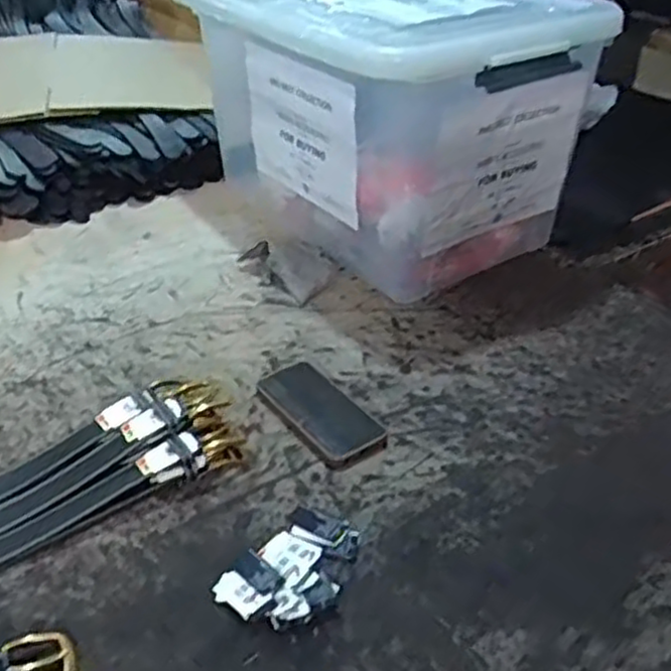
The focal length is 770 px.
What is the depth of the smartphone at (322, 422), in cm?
90.1
